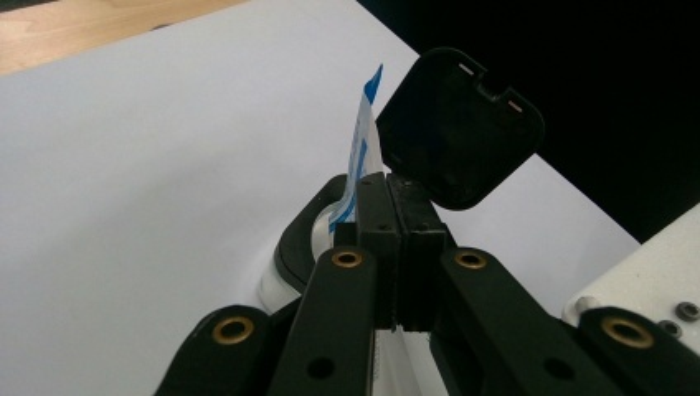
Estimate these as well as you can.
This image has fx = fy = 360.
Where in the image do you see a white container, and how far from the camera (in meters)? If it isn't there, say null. (284, 264), 0.169 m
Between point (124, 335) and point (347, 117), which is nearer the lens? Of point (347, 117) and point (124, 335), nearest the camera position is point (124, 335).
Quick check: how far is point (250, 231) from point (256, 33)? Point (256, 33) lies at a distance from point (250, 231) of about 0.225 m.
